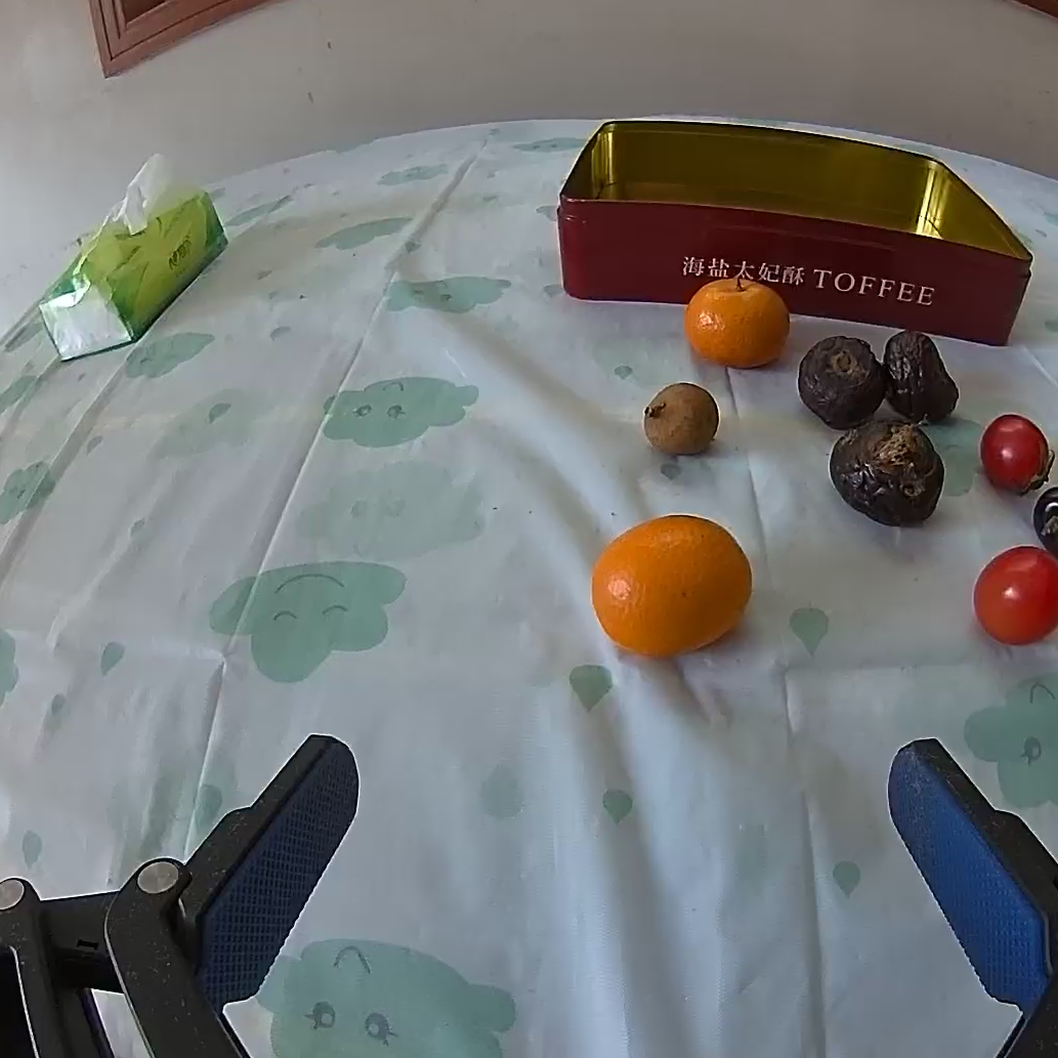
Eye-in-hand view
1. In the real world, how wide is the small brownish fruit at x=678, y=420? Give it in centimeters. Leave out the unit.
2.5
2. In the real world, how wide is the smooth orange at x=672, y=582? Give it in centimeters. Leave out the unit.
4.1
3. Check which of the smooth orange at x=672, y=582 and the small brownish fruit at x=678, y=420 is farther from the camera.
small brownish fruit
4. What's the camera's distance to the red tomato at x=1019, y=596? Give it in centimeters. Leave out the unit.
15.3
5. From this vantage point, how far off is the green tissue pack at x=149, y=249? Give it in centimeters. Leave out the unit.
30.0
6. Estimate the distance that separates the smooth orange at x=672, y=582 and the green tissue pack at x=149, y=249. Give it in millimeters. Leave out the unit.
425
